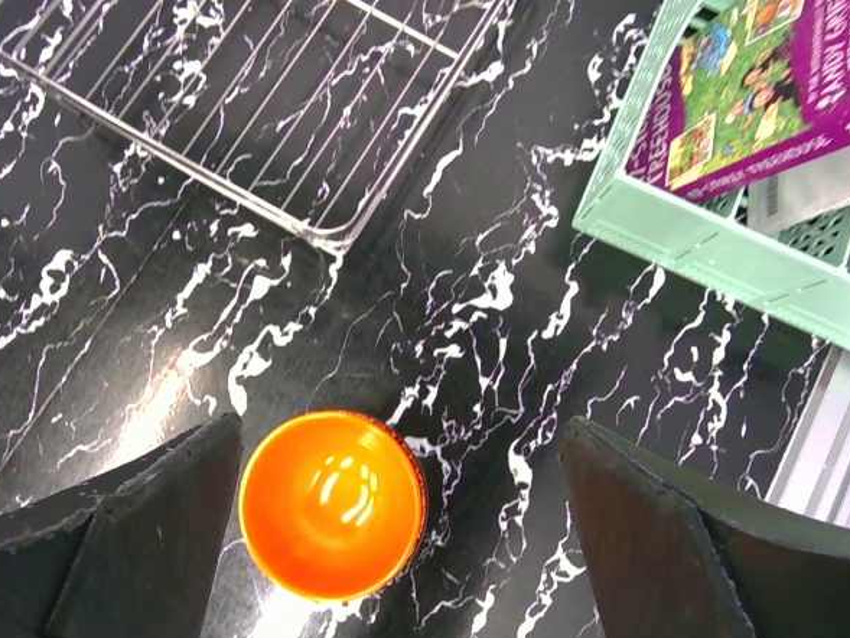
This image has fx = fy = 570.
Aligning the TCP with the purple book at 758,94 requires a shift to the right.
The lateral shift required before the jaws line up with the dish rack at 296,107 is 8.5 centimetres left.
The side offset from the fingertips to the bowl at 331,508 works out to 4.4 centimetres left.
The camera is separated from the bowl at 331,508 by 36.4 centimetres.
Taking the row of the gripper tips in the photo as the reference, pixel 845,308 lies above it.
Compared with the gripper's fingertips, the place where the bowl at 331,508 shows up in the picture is lower.
